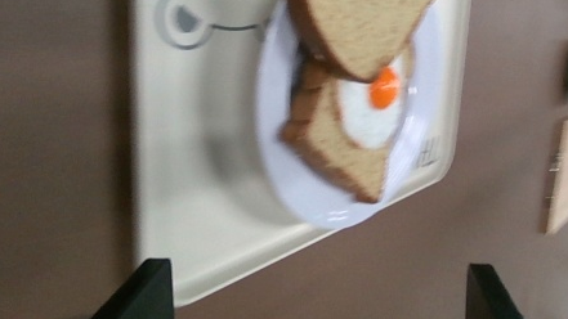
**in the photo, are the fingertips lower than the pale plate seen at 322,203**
Yes.

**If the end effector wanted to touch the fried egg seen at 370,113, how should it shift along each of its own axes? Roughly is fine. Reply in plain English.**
You'd move 23 mm right, 34 mm up and 206 mm forward.

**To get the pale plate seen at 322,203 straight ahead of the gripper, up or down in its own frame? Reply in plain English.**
The gripper should go down.

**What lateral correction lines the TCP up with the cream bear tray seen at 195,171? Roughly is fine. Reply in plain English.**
About 86 mm left, I think.

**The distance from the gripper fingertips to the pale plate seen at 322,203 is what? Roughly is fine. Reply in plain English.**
Around 200 mm, I'd say.

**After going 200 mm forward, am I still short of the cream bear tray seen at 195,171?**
no

